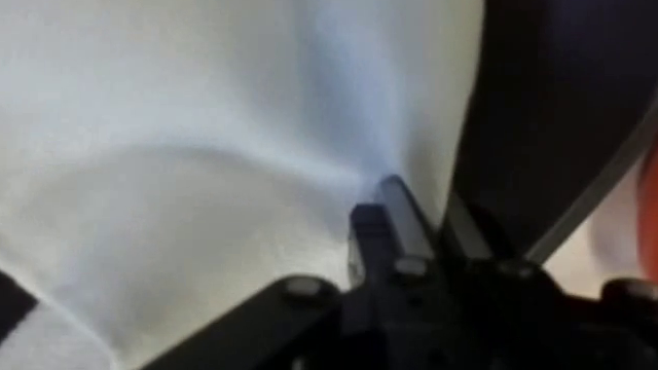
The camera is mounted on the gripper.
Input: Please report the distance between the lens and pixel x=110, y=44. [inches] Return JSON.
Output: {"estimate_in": 5.9}
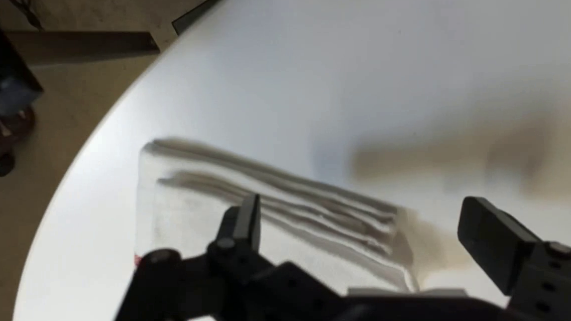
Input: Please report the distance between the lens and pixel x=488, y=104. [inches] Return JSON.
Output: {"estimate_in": 6.7}
